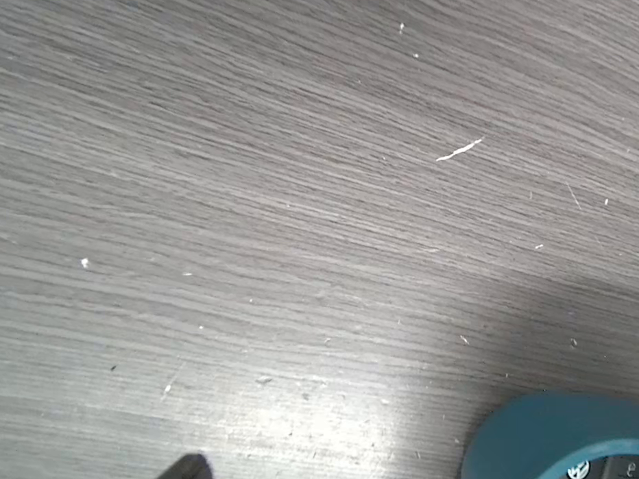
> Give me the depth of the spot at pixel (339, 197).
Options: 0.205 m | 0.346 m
0.205 m
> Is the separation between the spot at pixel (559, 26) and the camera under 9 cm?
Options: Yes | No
No
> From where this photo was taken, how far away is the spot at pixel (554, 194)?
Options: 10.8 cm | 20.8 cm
20.8 cm
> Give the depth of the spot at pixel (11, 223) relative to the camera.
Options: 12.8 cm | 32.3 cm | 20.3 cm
20.3 cm
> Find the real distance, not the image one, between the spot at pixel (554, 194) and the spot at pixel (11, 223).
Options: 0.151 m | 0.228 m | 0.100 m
0.228 m
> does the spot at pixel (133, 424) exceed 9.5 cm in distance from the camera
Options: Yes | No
Yes
